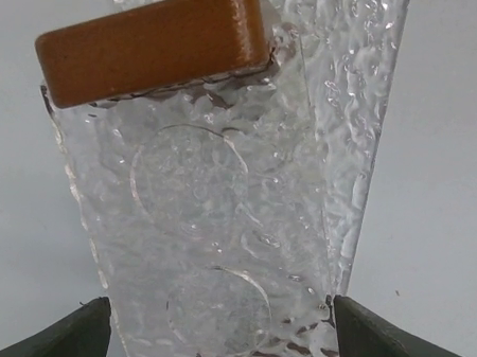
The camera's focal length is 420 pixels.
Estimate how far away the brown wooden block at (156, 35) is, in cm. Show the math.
Real span ≈ 1.9 cm
Edges: (150, 4), (166, 86)
Span in the image = sqrt((166 - 150)^2 + (86 - 4)^2) = 84 px
Distance from the camera = focal length * real span / span in the image = 420 * 1.9 / 84 = 9.5 cm
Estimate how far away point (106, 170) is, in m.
0.115
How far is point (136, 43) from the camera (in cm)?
9.5
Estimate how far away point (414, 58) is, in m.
0.132
